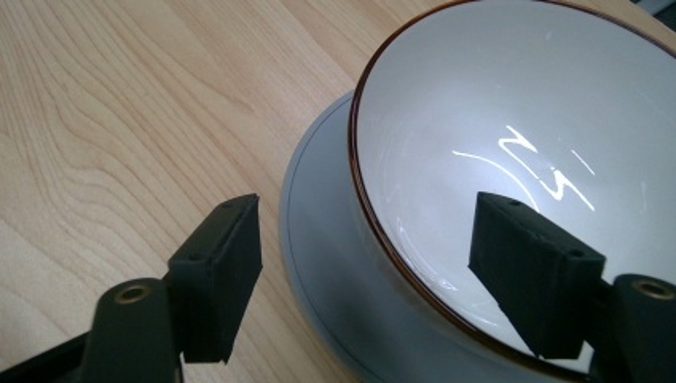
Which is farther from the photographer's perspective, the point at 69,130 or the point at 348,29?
the point at 348,29

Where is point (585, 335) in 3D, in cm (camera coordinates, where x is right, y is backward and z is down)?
(4.9, -6.7, 2.8)

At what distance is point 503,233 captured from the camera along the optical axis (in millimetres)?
84

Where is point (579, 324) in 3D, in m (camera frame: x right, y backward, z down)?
(0.048, -0.067, 0.026)

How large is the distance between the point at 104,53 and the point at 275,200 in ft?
0.403

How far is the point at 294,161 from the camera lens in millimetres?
160

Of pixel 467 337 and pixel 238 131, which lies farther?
pixel 238 131

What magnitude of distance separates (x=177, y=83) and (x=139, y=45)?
3.4 centimetres

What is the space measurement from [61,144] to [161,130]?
0.145 ft

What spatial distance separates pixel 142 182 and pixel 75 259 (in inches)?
1.56

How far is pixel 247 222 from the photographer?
0.088m

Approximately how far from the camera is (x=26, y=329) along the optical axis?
0.128 meters

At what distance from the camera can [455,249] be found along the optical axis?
146 millimetres

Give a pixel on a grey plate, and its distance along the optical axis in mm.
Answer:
(319, 240), 146 mm

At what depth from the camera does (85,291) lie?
0.443 ft

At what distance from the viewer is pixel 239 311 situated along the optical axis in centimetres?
8.1

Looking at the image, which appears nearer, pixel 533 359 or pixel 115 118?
pixel 533 359

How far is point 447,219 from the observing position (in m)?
0.150
